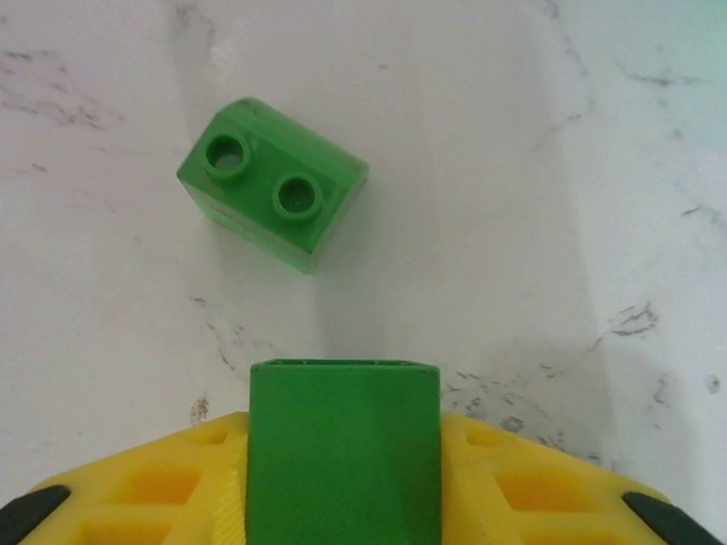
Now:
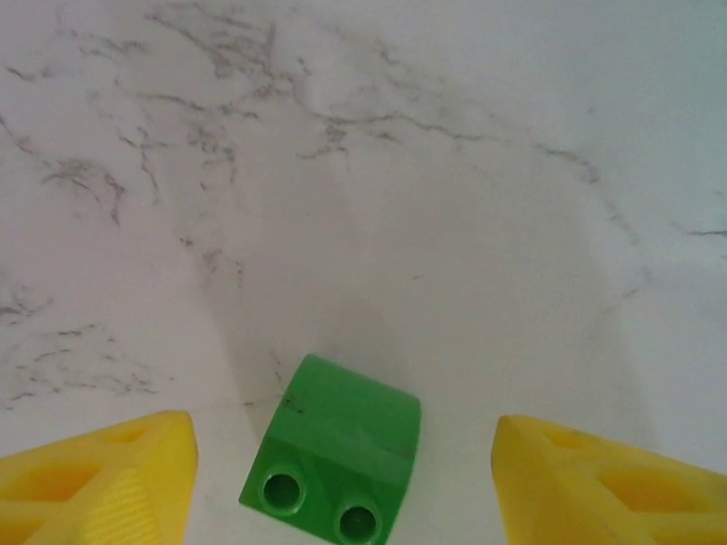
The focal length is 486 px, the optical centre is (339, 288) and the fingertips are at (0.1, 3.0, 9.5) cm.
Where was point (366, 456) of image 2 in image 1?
[314, 159]
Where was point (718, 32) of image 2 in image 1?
out of view
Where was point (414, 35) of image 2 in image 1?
out of view
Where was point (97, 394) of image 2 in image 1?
[37, 120]
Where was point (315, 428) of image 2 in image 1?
[267, 123]
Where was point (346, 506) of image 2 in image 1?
[288, 175]
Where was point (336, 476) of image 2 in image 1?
[282, 162]
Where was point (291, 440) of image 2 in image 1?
[241, 122]
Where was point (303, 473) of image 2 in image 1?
[248, 144]
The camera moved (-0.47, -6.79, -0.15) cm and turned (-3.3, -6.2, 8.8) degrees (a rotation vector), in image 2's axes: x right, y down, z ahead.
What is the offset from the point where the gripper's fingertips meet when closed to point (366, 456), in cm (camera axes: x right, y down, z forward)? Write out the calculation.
In image 1: (314, 159)
Lens distortion: small
Corrected for the turn = (314, 159) rotated by (3.3, 6.2, -8.8) degrees = (345, 130)
Parallax in y = 130 - 456 = -326 px
Pixels from centre = 130 - 288 = -158 px
Depth = (focal length * move down - pixels from centre * move ahead) / parallax = (486 * (-6.79) - (-158) * (-0.15)) / (-326) = (-3299.94 - 23.7) / (-326) = -3323.64 / (-326) = 10.2 cm
Right of the camera = (x - centre x) * depth / focal length = (366 - 339) * 10.2 / 486 = 0.6 cm
Down from the camera = (y - centre y) * depth / focal length = (456 - 288) * 10.2 / 486 = 3.5 cm
Offset = (right, down, depth) - fingertips = (0.6, 3.5, 10.2) - (0.1, 3.0, 9.5) = (0.5, 0.5, 0.7) cm
Is that point where the fingertips would close? yes
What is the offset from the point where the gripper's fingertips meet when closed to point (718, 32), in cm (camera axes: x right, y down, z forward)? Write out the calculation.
In image 1: out of view, so can't triangulate
Depth by eye: about 13.0 cm
Right of the camera: about 10.3 cm
Down from the camera: about -6.9 cm
Offset = (right, down, depth) - fingertips = (10.3, -6.9, 13.0) - (0.1, 3.0, 9.5) = (10.2, -9.9, 3.5) cm
Is that point where the fingertips would close? no
